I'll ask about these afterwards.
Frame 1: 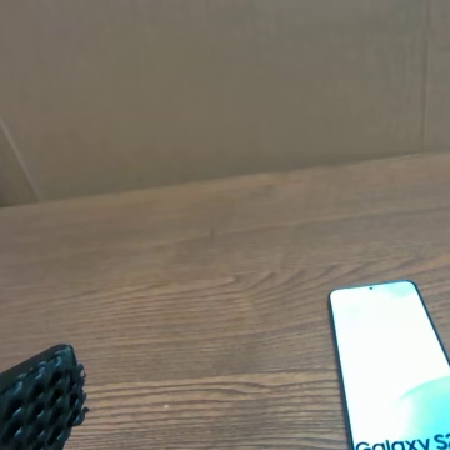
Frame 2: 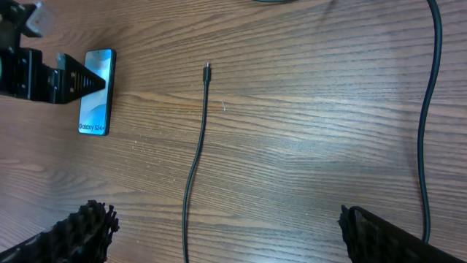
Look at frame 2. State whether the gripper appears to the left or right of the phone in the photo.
Right.

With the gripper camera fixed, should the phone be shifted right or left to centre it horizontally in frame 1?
Left.

